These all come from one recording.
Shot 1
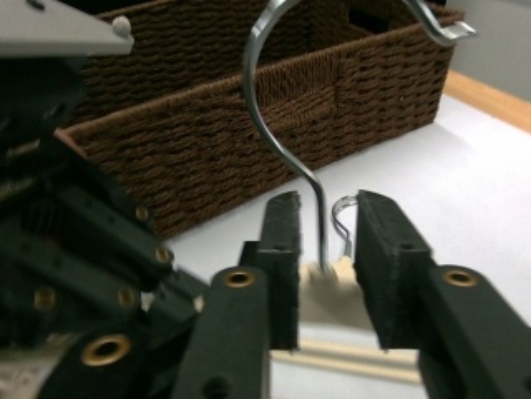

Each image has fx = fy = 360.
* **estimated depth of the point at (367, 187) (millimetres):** 338
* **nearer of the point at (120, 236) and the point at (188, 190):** point at (120, 236)
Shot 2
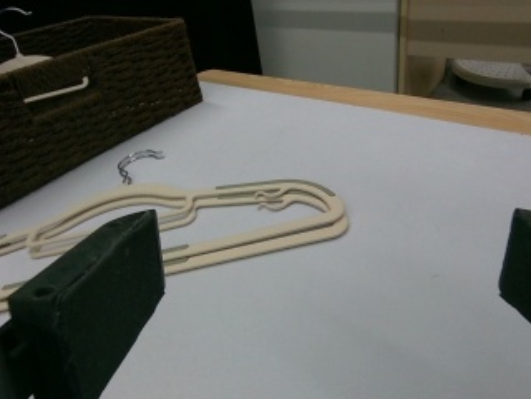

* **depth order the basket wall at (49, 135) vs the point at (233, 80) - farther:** point at (233, 80)
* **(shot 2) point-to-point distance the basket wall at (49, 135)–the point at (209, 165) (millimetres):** 186
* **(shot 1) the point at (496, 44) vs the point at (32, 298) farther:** point at (496, 44)
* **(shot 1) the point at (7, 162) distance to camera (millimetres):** 134
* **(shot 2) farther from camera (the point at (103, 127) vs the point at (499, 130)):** point at (103, 127)
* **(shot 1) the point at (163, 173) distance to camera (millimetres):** 278
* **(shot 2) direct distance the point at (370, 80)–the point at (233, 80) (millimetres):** 1038
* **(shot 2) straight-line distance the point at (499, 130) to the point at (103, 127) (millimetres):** 466
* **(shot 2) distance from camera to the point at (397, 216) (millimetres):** 292
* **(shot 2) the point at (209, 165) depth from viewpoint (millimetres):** 414
